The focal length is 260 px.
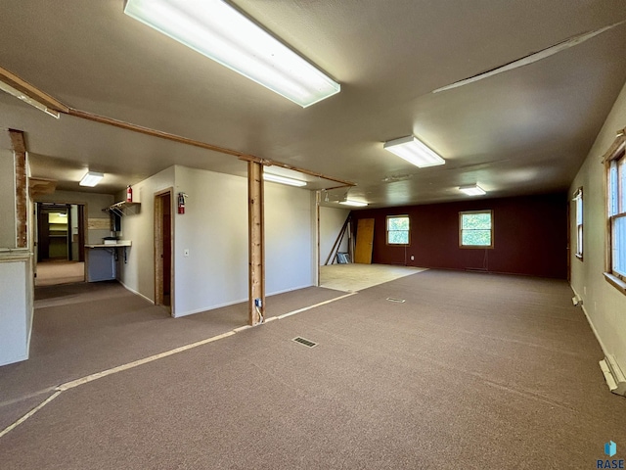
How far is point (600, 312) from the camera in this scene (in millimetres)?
3053

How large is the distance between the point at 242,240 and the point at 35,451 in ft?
12.2

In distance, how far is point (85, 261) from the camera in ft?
22.7

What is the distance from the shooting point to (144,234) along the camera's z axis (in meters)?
5.37

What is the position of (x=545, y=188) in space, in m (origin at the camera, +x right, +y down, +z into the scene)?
(5.92, -1.18, 6.61)

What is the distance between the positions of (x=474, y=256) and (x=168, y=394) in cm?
942

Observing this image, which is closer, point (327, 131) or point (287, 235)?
point (327, 131)

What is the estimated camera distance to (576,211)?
521cm

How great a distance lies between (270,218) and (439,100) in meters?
4.05

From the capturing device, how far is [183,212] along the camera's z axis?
4.20m

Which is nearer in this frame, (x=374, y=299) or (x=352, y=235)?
(x=374, y=299)

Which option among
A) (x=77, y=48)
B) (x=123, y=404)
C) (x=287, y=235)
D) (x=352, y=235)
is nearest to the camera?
(x=77, y=48)

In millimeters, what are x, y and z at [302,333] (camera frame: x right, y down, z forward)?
(-135, 1289, 3400)

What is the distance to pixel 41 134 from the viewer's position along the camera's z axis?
282 centimetres

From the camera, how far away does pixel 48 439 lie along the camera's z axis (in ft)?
5.42

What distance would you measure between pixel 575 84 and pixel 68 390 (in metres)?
4.74

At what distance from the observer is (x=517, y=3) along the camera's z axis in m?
1.25

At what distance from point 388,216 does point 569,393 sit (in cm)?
898

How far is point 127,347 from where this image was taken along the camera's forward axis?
9.87 ft

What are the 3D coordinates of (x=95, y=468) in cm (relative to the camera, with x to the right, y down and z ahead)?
(-121, 130, 145)

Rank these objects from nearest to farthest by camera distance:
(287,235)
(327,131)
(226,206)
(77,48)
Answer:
(77,48) → (327,131) → (226,206) → (287,235)

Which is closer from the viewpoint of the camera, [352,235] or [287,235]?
[287,235]

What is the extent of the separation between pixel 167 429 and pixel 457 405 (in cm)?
207
